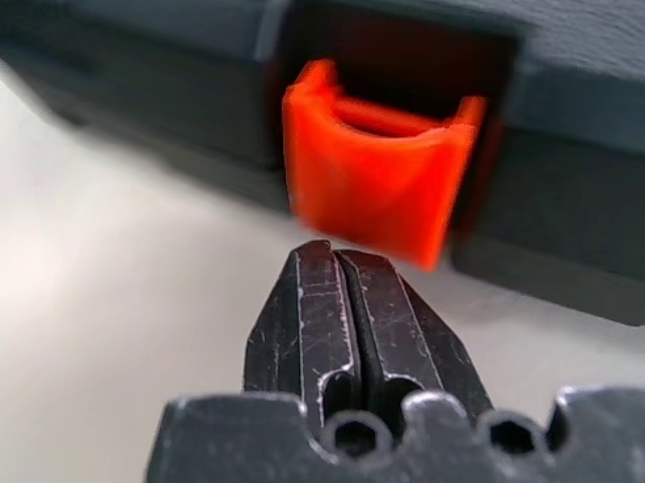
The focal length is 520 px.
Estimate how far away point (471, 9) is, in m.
0.071
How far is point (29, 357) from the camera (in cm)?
12.5
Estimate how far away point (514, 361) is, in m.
0.107
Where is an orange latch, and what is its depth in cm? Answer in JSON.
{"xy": [375, 170], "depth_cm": 7.9}
